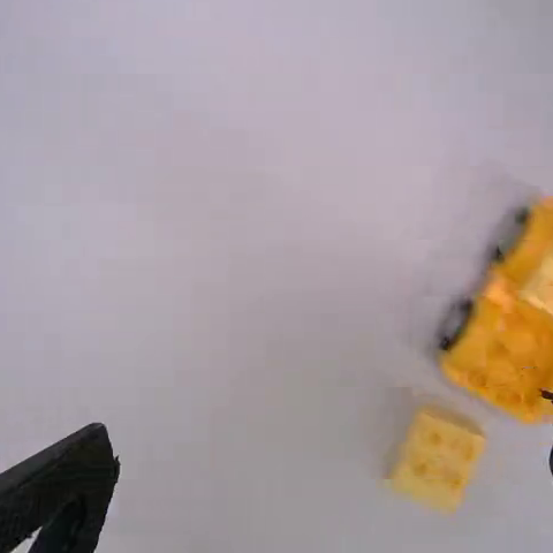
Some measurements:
(1) Given a maximum jaw aperture of 5 cm, is the small loose brick at (439, 460) too wide to be grasped between the jaws? Yes or no?
Solution: No.
(2) With respect to the orange-yellow car at (516, 350), what is the relative position of the small loose brick at (439, 460) along the camera's left/right, up/down and forward/back axes? [centimetres] Use signs: + is right and down and forward.
Solution: (-3.2, 5.2, 0.9)
